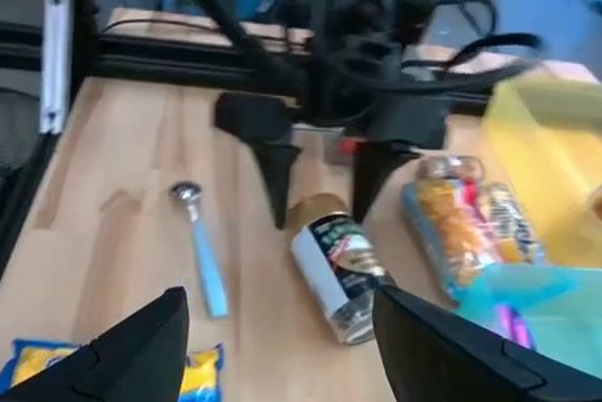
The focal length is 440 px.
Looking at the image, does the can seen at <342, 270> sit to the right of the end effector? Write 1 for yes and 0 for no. 1
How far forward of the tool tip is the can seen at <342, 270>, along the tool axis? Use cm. 18.3 centimeters
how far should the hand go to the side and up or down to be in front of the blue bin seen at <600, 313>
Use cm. right 29.2 centimeters, down 13.7 centimeters
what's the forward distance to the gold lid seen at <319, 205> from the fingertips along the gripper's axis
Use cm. 23.8 centimeters
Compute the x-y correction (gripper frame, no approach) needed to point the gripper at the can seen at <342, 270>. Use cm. right 5.4 centimeters, down 7.5 centimeters
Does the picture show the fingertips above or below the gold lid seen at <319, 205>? below
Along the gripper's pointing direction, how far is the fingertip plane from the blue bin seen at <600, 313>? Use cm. 22.9 centimeters
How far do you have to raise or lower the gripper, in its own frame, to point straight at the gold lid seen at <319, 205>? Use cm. down 4.3 centimeters
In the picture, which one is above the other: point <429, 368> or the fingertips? the fingertips
